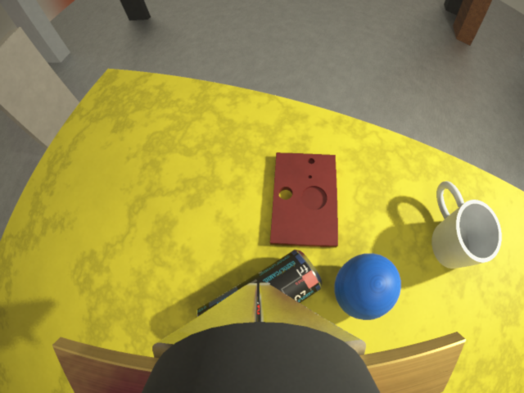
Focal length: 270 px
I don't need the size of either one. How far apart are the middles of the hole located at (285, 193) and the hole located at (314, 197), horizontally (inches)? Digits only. 1.4
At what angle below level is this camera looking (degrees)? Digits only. 67
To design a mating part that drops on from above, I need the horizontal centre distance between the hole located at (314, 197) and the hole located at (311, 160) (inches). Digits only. 2.1
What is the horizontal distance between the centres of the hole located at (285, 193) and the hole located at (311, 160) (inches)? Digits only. 2.3
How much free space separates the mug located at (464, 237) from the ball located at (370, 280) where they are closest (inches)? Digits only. 3.0
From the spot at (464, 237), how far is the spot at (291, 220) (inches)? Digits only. 9.8
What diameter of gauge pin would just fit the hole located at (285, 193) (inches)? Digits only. 0.7
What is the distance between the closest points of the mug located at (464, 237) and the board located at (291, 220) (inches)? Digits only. 5.3
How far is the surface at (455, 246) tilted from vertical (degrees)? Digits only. 1
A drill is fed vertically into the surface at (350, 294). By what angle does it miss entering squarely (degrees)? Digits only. 49
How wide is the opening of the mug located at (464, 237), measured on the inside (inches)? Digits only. 2.6
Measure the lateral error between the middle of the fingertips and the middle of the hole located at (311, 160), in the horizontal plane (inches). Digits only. 7.1
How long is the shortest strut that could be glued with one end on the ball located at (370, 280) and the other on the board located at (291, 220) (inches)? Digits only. 1.1
